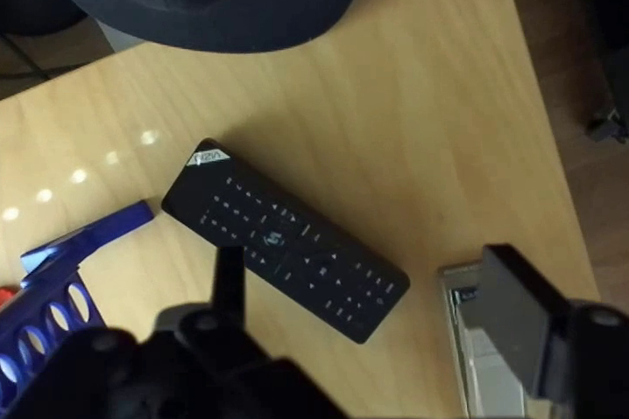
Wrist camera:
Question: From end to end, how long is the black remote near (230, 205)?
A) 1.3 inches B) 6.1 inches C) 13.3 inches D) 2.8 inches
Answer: B)

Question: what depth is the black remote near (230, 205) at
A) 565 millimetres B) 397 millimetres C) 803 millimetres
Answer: B)

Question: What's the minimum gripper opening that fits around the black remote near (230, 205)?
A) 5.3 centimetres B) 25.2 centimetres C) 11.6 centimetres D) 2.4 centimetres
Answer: A)

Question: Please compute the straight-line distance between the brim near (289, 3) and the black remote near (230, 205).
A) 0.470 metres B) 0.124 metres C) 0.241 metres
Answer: B)

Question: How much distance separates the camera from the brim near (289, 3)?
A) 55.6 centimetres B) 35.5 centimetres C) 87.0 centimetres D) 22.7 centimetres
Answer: B)

